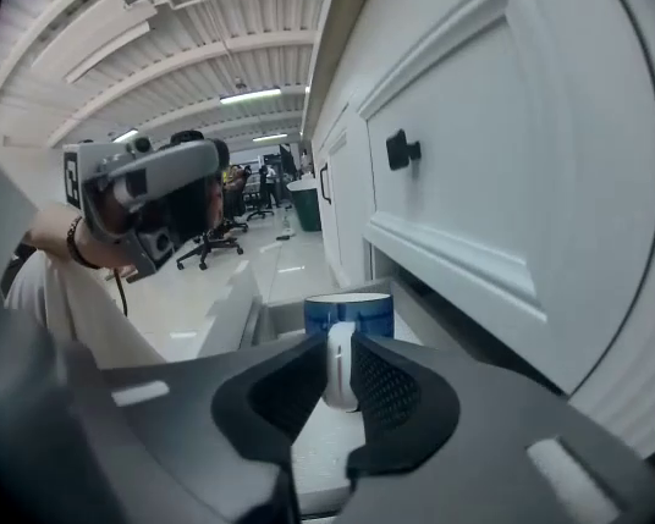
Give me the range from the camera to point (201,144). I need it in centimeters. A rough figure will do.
Maybe 11 cm.
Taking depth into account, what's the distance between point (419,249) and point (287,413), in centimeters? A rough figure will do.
It comes to 14 cm.
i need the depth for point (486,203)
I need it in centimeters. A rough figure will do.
8 cm, roughly.
